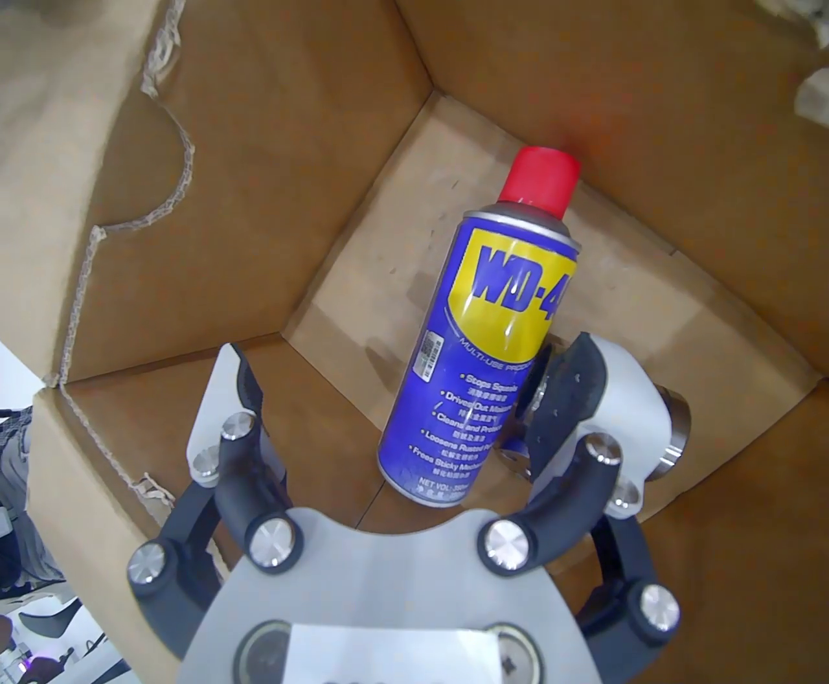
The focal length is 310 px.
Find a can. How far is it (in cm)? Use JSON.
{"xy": [510, 262], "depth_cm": 13.3}
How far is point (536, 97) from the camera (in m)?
0.131
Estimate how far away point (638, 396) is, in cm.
7.3
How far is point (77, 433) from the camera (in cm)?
12.2
